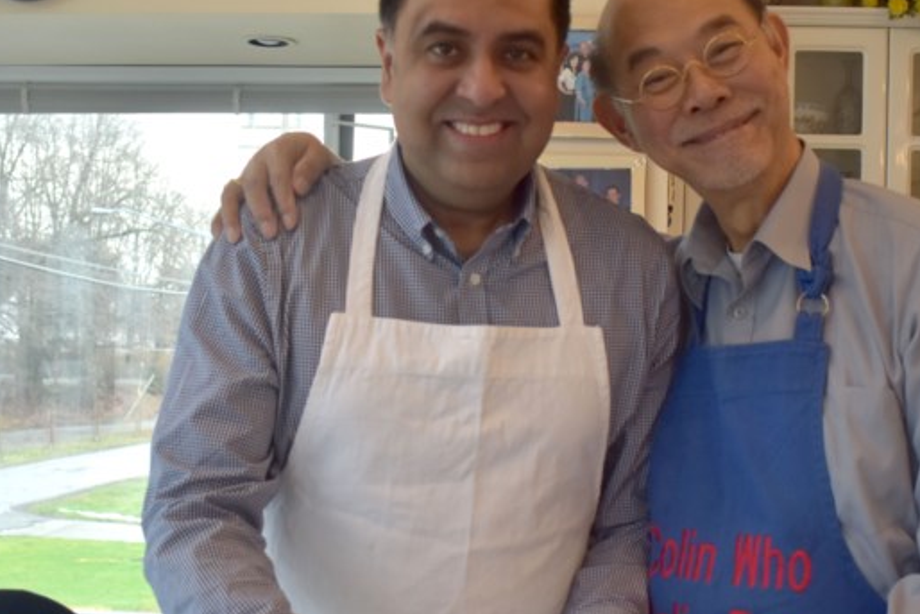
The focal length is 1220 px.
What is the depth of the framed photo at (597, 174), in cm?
274.4
